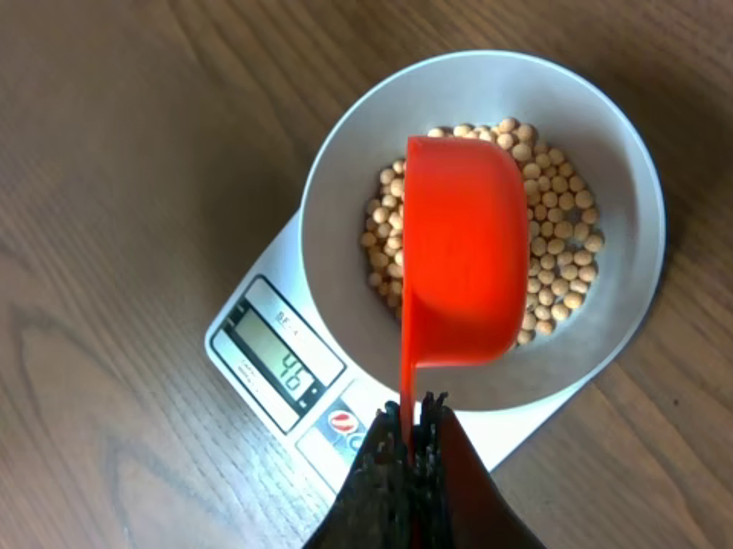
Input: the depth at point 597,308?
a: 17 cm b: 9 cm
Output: a
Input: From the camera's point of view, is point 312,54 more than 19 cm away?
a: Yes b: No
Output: a
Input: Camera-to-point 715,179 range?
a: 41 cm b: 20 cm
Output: b
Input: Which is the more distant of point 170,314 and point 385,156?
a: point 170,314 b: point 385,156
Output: a
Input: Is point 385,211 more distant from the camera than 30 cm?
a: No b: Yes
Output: a
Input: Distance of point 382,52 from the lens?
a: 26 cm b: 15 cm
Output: a
